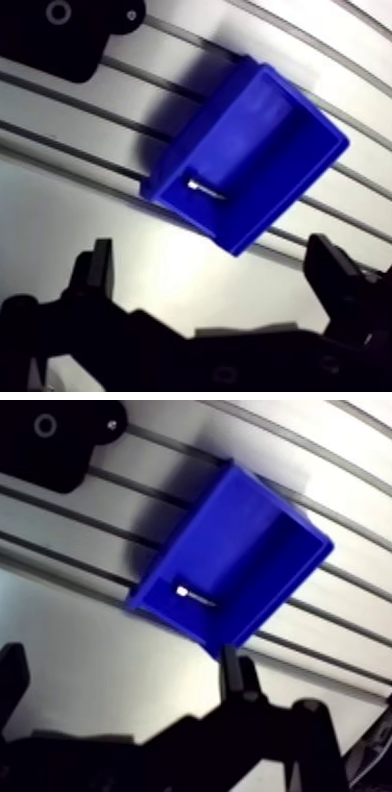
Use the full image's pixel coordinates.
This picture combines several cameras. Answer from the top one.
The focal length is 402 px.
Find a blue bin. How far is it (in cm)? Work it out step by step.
Location: (182, 154)
Edge pixels: (190, 119), (295, 200)
Size in the image = √((295 - 190)² + (200 - 119)²) = 133 px
True size ≈ 11.8 cm
Distance = focal length × true size / size in the image = 402 × 11.8 / 133 = 35.7 cm
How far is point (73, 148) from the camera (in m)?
0.405
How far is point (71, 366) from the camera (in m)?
0.572
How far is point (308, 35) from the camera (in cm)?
33.0
